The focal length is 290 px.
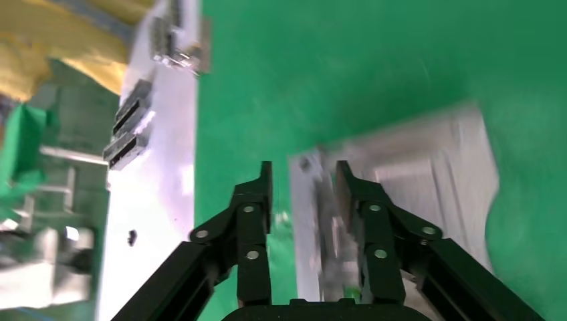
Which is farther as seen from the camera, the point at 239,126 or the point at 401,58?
the point at 239,126

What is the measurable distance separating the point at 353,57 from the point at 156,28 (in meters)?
0.554

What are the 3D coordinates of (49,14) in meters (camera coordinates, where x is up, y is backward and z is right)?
(0.316, -0.608, -0.494)

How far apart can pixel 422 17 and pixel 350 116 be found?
3.58 inches

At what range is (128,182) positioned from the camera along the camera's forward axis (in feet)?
2.059

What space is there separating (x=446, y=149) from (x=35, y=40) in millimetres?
765

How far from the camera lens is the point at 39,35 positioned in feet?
1.930

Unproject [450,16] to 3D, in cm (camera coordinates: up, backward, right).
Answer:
(10.7, -20.9, 12.1)

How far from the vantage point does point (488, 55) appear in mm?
190

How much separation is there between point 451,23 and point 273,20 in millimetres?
184

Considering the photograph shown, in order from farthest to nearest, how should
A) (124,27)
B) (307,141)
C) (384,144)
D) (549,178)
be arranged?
(124,27)
(307,141)
(384,144)
(549,178)

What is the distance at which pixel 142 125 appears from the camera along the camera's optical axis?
2.041 feet

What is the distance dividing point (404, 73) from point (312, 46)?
0.099m

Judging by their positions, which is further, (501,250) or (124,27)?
(124,27)

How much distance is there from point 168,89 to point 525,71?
55.9 cm

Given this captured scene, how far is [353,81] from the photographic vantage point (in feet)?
0.817

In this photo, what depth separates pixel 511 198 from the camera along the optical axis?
16.9cm

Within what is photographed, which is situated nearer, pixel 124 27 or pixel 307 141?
pixel 307 141

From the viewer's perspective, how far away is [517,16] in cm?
18.4

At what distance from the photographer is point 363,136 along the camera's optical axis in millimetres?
234

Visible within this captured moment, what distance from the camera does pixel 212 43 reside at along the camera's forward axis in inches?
15.20

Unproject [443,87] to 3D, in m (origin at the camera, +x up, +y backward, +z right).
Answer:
(0.054, -0.203, 0.112)

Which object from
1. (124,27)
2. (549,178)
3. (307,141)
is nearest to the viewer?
(549,178)
